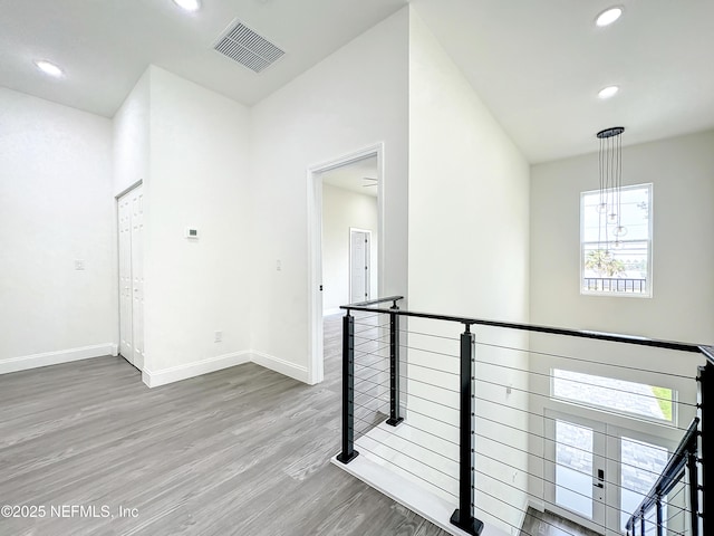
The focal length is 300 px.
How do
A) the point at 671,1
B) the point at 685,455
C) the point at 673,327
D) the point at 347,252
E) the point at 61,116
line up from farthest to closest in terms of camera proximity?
the point at 347,252, the point at 673,327, the point at 61,116, the point at 671,1, the point at 685,455

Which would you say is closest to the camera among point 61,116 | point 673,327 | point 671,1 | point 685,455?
point 685,455

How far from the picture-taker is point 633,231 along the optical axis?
198 inches

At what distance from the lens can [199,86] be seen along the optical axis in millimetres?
3363

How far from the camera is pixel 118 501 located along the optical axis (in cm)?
164

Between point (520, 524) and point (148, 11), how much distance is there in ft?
25.4

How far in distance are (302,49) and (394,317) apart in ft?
8.48

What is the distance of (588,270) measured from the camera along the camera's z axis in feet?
17.9

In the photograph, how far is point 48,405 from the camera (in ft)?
8.79

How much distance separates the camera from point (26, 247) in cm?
359

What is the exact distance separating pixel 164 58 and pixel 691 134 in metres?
6.98

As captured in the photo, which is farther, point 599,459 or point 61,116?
point 599,459

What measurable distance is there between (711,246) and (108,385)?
7.86 m

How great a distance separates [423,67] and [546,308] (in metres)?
5.13

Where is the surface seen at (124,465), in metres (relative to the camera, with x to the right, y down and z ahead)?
(-1.47, 1.24, 1.92)

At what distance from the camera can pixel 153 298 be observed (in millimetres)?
3025

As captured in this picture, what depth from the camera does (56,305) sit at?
3.79 meters

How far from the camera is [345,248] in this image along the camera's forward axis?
770 centimetres

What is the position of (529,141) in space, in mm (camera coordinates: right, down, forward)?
(2795, -2053, 4938)

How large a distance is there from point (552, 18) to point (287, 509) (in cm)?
394

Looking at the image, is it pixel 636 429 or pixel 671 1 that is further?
pixel 636 429

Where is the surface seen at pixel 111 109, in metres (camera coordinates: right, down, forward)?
(-3.16, -2.03, 3.92)
